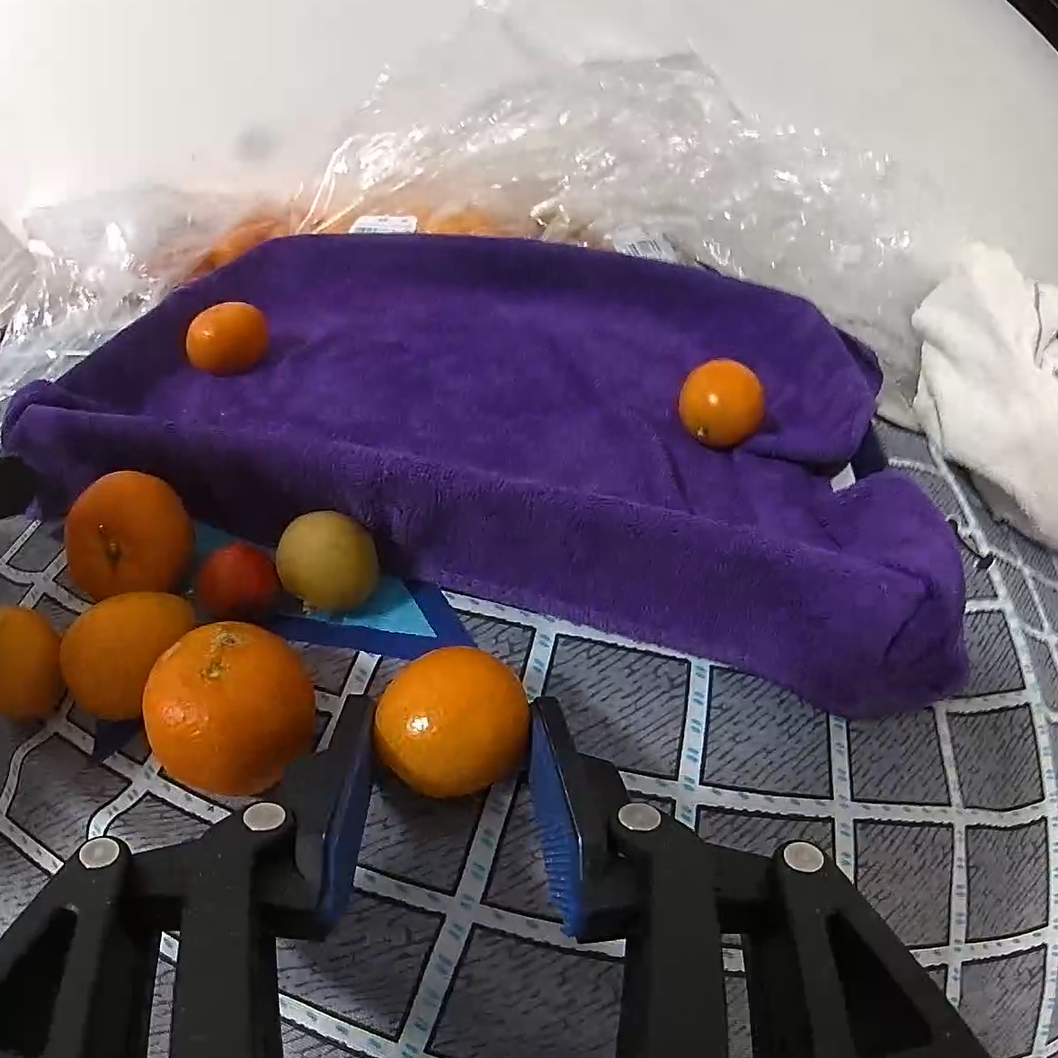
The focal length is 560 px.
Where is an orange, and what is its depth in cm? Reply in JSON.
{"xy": [452, 751], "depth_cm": 10.4}
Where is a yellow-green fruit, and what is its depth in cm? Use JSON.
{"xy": [329, 560], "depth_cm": 14.0}
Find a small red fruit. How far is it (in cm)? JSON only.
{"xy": [239, 581], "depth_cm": 14.2}
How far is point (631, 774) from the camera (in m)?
0.118
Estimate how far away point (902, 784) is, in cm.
10.2
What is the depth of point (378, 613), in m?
0.152
